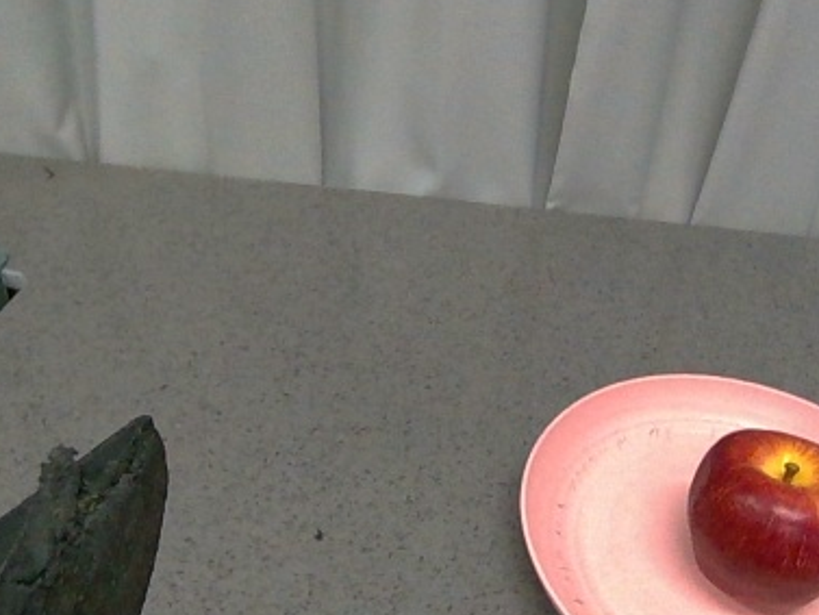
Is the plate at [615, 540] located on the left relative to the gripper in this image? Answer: No
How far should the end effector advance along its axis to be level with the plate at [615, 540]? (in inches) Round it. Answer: 10
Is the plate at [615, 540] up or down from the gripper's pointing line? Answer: down
